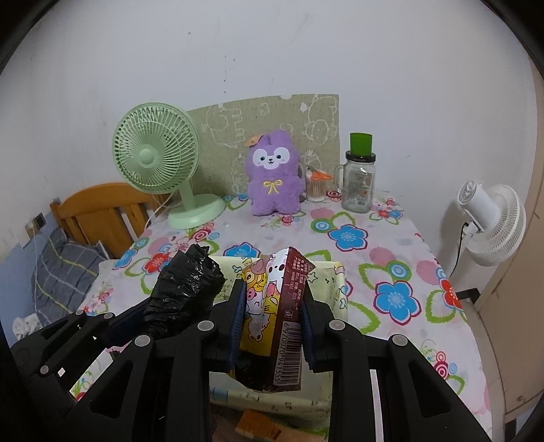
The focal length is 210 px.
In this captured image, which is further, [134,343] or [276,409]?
[276,409]

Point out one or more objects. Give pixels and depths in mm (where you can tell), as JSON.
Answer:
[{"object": "black bag", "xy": [185, 286], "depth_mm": 117}, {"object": "white fan", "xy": [489, 221]}, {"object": "cartoon-print tissue pack", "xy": [275, 306], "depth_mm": 92}]

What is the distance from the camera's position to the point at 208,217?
535mm

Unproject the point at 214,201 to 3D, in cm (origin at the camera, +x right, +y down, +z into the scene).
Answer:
(-16.1, -8.9, 58.2)

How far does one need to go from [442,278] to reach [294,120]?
52.0 cm

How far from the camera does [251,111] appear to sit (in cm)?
51.1

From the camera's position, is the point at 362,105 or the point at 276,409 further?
the point at 362,105

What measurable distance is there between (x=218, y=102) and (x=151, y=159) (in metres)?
0.27

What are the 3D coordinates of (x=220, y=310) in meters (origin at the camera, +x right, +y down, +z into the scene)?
(-0.024, 0.036, 0.092)

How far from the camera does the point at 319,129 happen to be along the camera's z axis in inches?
20.54

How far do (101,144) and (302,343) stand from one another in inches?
36.33

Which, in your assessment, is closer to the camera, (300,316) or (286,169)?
(300,316)

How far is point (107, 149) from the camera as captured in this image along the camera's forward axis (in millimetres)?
581

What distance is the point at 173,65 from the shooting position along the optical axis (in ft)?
1.40

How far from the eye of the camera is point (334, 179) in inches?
22.66

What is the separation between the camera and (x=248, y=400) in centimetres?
11.4

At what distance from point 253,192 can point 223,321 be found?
1.471 feet

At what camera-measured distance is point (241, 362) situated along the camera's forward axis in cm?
9.2
